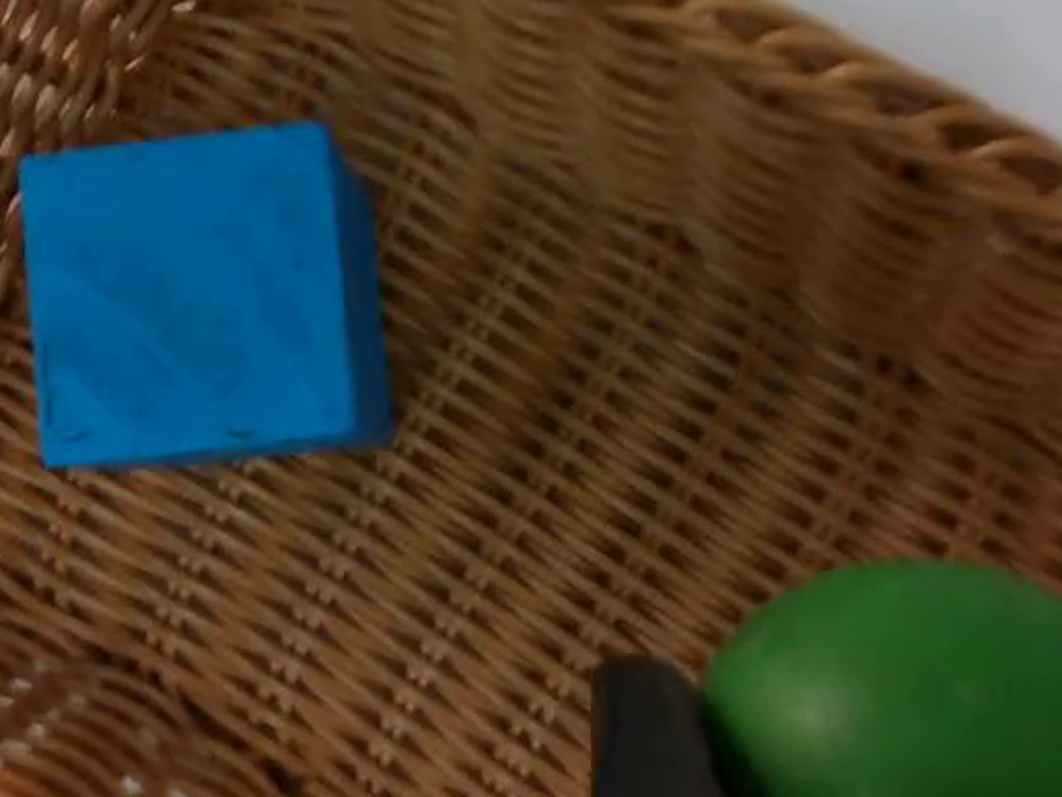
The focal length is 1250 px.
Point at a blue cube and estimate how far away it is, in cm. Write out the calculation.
Pixel: (202, 270)
Edges: (190, 139), (218, 455)
Size in pixels = √((218 - 190)² + (455 - 139)²) = 317 px
Real size ≈ 4.8 cm
Depth = focal length × real size / size in pixels = 1250 × 4.8 / 317 = 18.9 cm
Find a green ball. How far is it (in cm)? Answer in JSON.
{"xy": [902, 713], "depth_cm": 9.6}
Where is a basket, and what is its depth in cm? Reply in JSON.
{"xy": [741, 305], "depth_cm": 23.8}
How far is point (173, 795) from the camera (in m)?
0.226
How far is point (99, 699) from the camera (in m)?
0.237
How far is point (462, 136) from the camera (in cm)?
24.4
